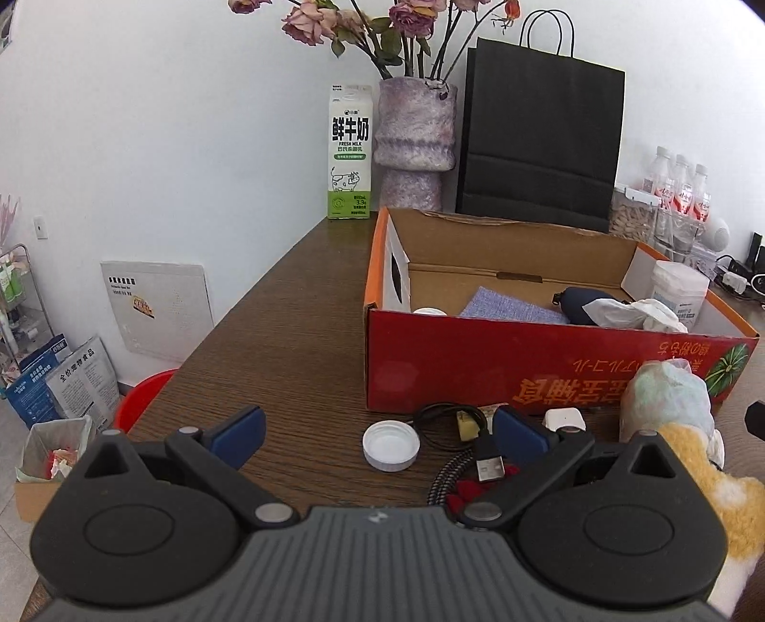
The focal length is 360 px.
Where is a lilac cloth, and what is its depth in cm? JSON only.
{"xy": [509, 309], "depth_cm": 31.6}
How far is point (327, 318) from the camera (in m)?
0.306
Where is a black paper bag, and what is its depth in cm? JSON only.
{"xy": [540, 139], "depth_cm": 46.0}
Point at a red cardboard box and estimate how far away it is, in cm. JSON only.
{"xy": [478, 369], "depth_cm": 18.4}
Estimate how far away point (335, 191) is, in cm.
56.0
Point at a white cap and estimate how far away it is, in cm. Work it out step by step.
Pixel: (391, 445)
Edges: (362, 446), (420, 446)
Apparent span = 420 - 362 = 58 px
Actual span ~ 3.0 cm
Distance from the camera = focal length * actual span / apparent span = 360 * 3.0 / 58 = 18.6 cm
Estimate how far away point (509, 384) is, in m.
0.190
